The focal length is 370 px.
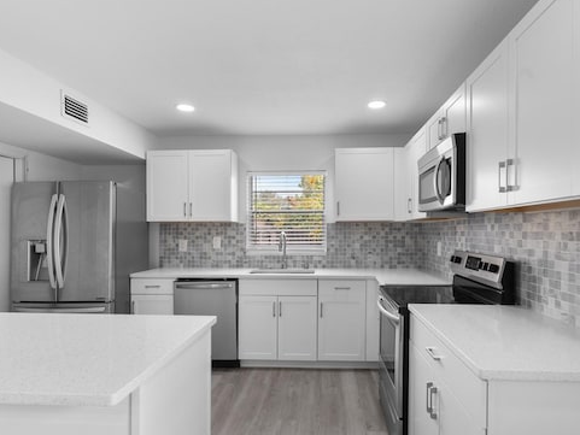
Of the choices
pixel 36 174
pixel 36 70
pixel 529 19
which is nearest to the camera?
pixel 529 19

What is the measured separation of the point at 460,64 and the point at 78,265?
10.4ft

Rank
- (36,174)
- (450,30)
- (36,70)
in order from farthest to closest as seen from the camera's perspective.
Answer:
(36,174)
(36,70)
(450,30)

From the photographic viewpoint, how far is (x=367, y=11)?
1673mm

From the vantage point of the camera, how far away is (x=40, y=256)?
3.15 m

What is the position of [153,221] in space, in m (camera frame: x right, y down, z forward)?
(-1.34, 0.04, 3.75)

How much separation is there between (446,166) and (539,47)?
81 cm

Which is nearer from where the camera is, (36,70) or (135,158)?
(36,70)

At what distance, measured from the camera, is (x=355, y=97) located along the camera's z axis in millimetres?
2779

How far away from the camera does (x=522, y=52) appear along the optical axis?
130 centimetres

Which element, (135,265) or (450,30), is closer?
(450,30)

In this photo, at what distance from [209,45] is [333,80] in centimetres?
84

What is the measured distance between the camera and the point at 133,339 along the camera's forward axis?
1.35m

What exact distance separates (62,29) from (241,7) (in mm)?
950

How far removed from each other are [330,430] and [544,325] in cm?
145

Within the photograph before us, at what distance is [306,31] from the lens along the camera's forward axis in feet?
6.11

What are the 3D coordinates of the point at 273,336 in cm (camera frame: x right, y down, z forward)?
(-15, 109, 341)

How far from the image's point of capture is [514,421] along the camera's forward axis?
1040mm

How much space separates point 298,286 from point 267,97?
166cm

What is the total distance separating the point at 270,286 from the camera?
135 inches

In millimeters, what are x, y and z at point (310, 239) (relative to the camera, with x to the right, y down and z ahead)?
(230, 237, 4039)

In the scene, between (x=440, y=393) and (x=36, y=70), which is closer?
(x=440, y=393)

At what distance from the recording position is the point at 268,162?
4.05m
